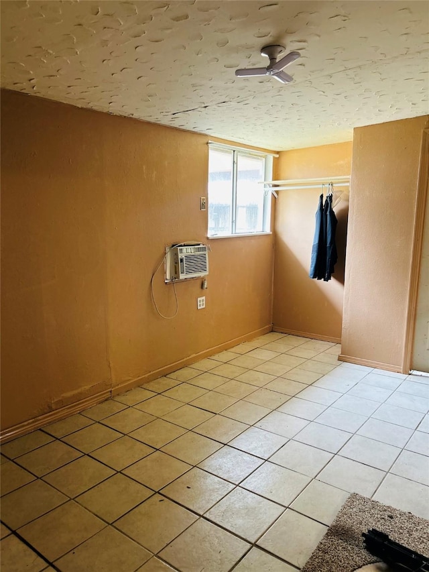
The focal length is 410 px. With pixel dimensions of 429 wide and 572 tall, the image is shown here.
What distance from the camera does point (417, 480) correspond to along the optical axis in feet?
6.93

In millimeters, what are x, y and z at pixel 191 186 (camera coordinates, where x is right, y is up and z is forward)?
(-209, 901, 3662)

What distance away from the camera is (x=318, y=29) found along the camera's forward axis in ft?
5.59

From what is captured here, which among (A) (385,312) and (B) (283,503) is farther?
(A) (385,312)

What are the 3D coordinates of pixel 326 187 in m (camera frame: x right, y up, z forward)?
(1.20, 1.06, 4.36)

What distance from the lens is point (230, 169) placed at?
426cm

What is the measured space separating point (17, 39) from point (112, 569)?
7.13 ft

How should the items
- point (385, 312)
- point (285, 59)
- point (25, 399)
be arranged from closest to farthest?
point (285, 59) → point (25, 399) → point (385, 312)

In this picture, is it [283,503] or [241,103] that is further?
[241,103]

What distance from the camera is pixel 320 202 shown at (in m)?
4.18

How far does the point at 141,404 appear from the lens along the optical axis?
2996 millimetres

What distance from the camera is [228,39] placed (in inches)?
69.6

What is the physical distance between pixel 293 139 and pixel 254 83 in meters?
1.81

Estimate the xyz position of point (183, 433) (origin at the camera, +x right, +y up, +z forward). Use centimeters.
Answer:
(-20, -94, 258)

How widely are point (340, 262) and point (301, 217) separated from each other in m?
0.68

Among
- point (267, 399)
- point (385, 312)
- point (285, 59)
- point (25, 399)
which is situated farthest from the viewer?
point (385, 312)

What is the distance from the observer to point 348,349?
393cm

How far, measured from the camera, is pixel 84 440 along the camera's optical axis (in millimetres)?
2494

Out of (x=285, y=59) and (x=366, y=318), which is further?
(x=366, y=318)

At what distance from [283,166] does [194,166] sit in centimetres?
148

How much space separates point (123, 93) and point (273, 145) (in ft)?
7.39

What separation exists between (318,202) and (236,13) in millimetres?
3033

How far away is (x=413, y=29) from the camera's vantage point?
5.65 ft
